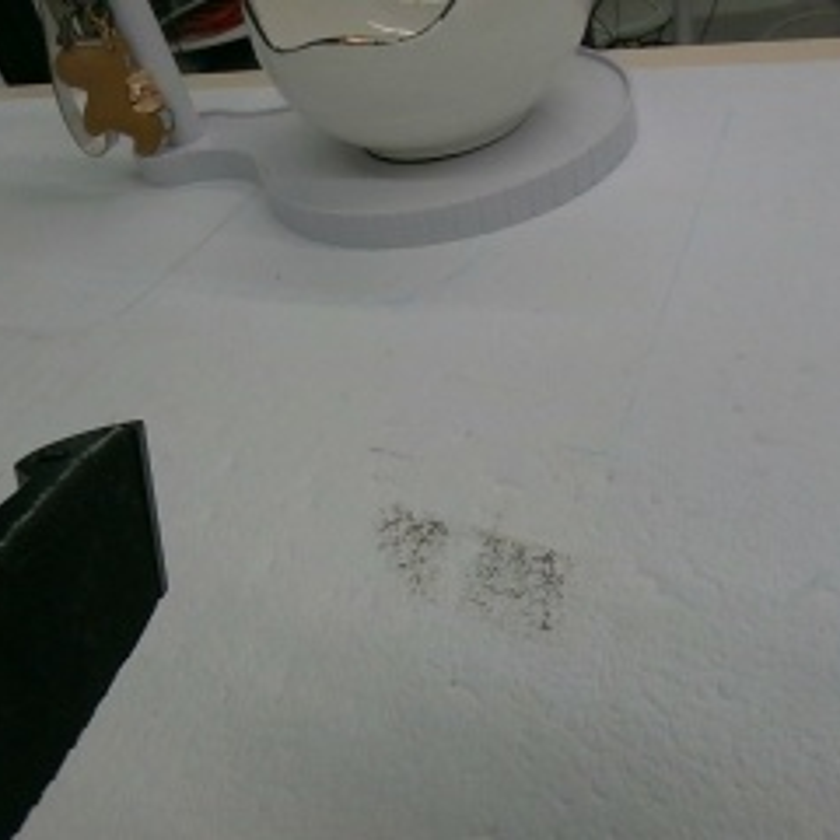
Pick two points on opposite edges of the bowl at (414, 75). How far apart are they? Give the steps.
Actual size ~ 10.5 cm
Opposite edges: (274, 80), (551, 80)
Size in the image = 551 - 274 = 277 px
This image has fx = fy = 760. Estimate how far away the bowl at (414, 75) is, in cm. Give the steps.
Distance = focal length * actual size / size in the image = 760 * 10.5 / 277 = 28.8 cm
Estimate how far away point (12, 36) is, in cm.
127.9
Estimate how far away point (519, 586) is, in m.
0.175
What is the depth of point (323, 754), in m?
0.155
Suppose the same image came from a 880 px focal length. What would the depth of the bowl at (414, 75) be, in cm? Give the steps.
Distance = focal length * actual size / size in the image = 880 * 10.5 / 277 = 33.4 cm
